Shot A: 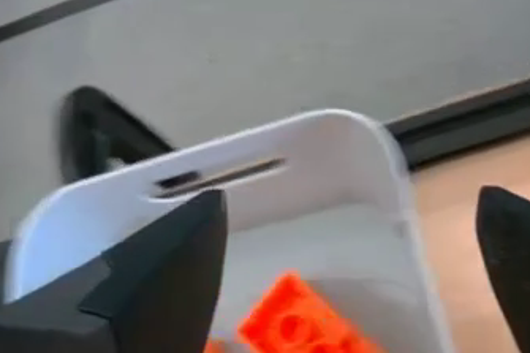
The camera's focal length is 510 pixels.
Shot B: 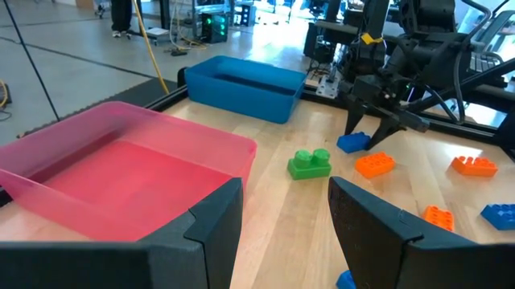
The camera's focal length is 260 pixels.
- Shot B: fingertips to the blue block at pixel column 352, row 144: 42 cm
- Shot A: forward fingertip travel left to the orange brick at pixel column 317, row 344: 5 cm
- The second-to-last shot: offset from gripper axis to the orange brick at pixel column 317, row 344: Left by 1 cm and down by 9 cm
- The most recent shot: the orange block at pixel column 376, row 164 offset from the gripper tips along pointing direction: 31 cm
